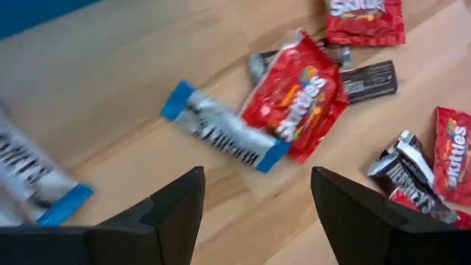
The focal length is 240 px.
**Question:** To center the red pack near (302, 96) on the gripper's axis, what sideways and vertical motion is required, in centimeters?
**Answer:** It's 3.8 cm right and 2.1 cm up in the gripper's frame.

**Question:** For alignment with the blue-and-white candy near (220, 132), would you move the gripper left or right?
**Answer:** Left for the blue-and-white candy near (220, 132).

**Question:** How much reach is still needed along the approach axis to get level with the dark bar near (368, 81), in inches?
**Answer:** Looks like 4.3 in.

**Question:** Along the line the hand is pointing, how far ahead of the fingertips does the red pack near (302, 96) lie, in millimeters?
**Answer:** 83 mm in the pointing direction.

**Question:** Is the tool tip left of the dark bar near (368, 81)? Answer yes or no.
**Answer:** Yes

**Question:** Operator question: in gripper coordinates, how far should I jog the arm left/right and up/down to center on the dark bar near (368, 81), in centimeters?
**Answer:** To center the dark bar near (368, 81) on the tool axis, the gripper moves 10.0 cm right and 2.9 cm up.

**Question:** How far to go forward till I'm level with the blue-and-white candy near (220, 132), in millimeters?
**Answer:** Approx. 68 mm.

